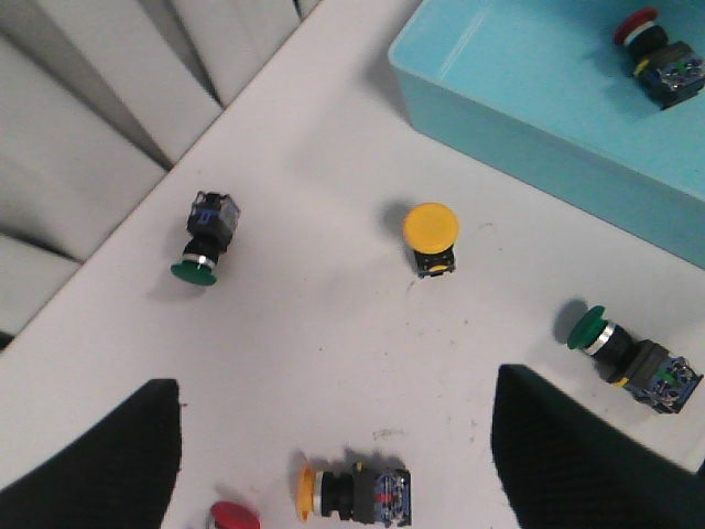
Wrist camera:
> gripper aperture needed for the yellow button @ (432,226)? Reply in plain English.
Measured across, the yellow button @ (432,226) comes to 38 mm.
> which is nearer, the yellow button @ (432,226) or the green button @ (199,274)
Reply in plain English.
In the depth comparison of the yellow button @ (432,226) and the green button @ (199,274), the closer one is the yellow button.
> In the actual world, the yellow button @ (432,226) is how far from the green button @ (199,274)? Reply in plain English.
The Euclidean distance from the yellow button @ (432,226) to the green button @ (199,274) measures 195 mm.
